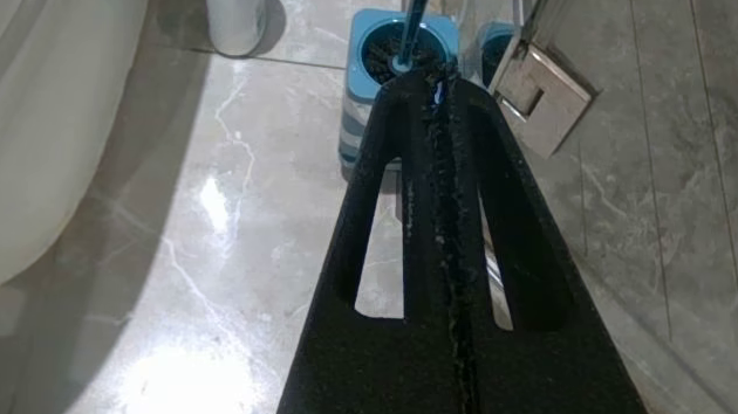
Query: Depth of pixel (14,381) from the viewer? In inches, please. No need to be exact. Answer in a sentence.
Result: Along the camera's viewing axis, pixel (14,381) is 27 inches out.
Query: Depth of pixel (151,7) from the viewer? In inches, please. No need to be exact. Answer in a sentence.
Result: Along the camera's viewing axis, pixel (151,7) is 34 inches out.
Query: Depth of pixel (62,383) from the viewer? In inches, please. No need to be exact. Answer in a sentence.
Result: Along the camera's viewing axis, pixel (62,383) is 27 inches out.
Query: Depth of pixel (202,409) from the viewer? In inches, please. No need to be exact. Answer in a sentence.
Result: Along the camera's viewing axis, pixel (202,409) is 28 inches out.
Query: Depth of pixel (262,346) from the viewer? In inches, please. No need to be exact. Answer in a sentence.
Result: Along the camera's viewing axis, pixel (262,346) is 29 inches out.
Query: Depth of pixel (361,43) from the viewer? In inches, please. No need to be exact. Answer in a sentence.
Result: Along the camera's viewing axis, pixel (361,43) is 27 inches out.
